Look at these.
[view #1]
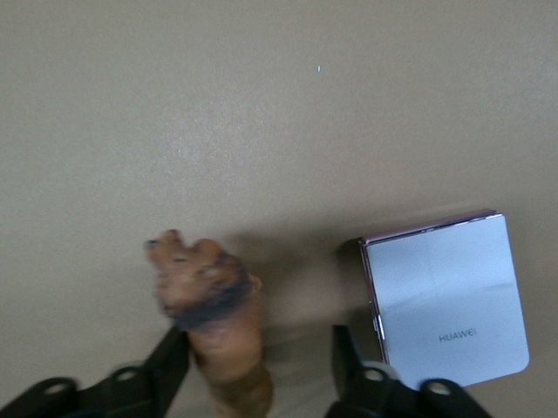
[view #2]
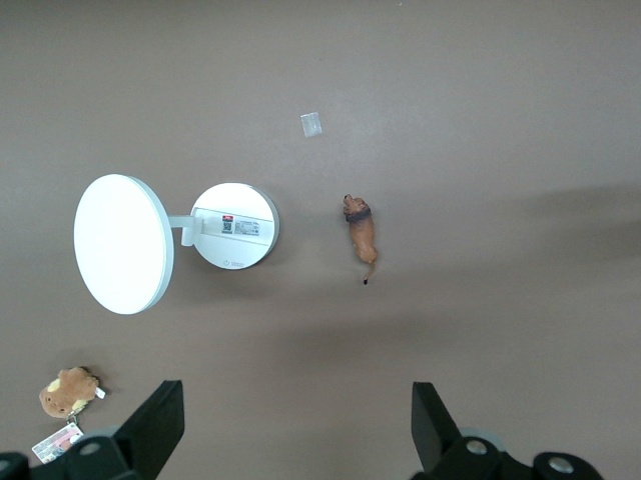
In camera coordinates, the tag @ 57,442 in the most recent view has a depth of 61 cm.
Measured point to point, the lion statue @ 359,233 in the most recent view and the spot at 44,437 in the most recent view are 61 cm apart.
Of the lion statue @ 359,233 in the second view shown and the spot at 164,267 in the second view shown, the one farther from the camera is the lion statue @ 359,233 in the second view shown.
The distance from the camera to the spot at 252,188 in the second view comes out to 53 cm.
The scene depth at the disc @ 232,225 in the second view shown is 53 cm.
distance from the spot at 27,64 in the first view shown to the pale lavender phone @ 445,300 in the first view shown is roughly 25 cm
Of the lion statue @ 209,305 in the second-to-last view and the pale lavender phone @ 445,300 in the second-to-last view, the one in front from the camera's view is the lion statue.
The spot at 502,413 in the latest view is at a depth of 57 cm.
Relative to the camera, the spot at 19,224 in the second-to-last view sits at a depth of 18 cm.
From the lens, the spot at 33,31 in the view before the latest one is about 18 cm away.
